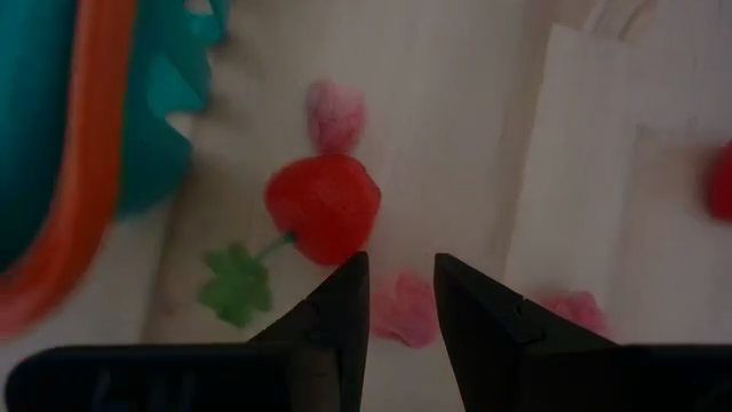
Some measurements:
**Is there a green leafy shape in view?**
Yes, there is one.

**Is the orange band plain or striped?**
Plain

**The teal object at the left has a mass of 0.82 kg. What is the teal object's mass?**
0.82 kg

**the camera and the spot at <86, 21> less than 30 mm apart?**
No

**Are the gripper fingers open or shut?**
The gripper fingers are open.

